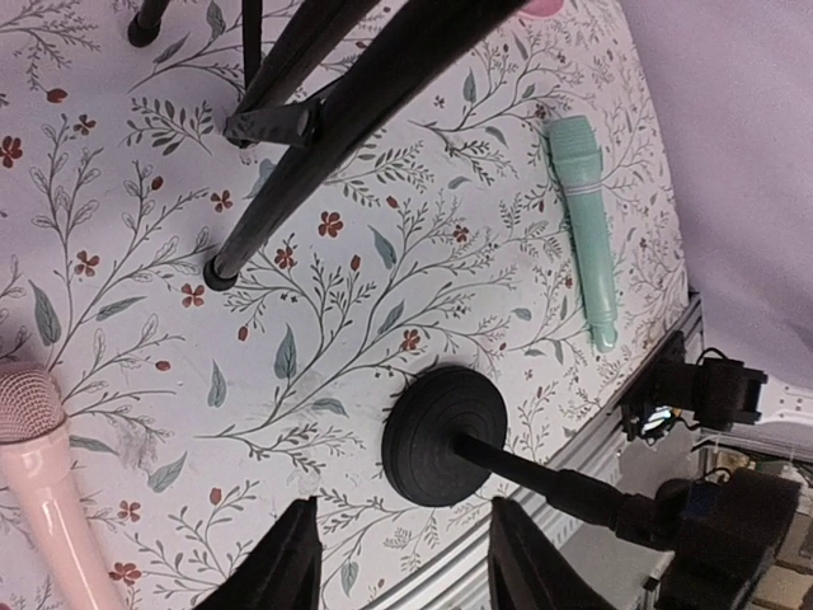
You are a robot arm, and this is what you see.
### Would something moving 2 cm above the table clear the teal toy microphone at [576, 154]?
No.

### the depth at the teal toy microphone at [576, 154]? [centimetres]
34.6 cm.

